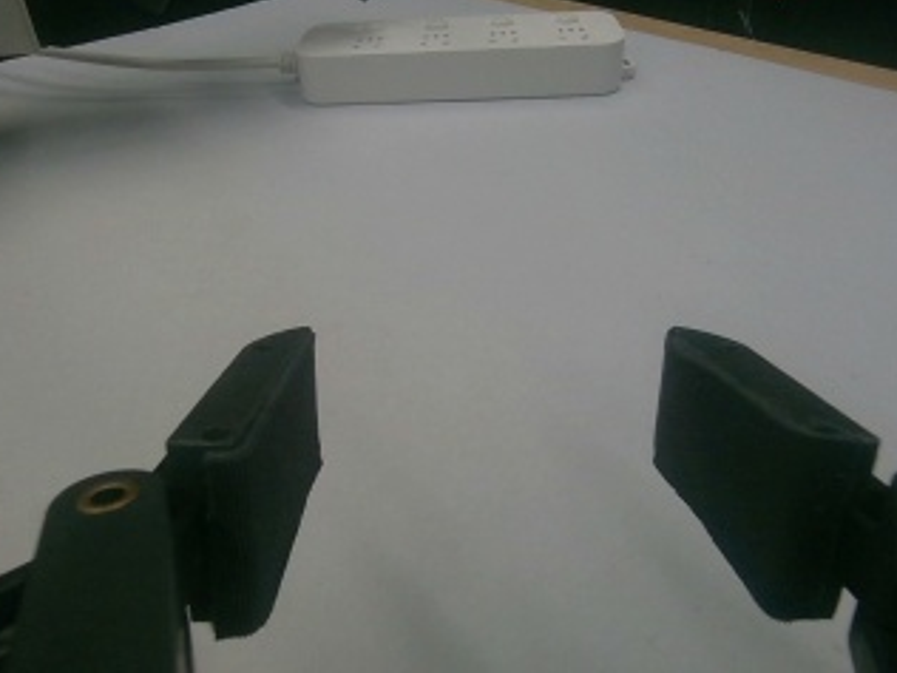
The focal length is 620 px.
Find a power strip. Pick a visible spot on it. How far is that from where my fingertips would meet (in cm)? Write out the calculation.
Where the fingertips would meet: at (470, 367), depth ~ 11.2 cm
Power strip: at (537, 55), depth ~ 36.2 cm
Forward = object depth - fingertip depth = 36.2 - 11.2 = 25.0 cm
Right of the fingertips ~ 5.9 cm
Down from the fingertips ~ -16.9 cm
Straight-line distance = sqrt(forward**2 + right**2 + down**2) = sqrt(25.0**2 + 5.9**2 + (-16.9)**2) = 30.7 cm
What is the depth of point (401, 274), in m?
0.25
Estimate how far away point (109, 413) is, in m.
0.20
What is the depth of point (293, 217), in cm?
28.8
